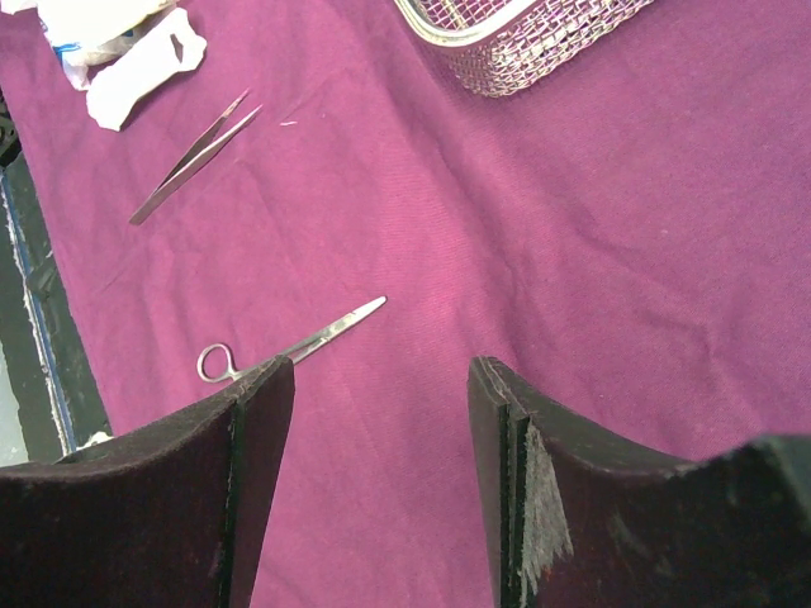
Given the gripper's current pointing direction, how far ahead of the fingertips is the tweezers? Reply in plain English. About 22.0 centimeters.
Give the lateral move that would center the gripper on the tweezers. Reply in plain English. About 12.4 centimeters left.
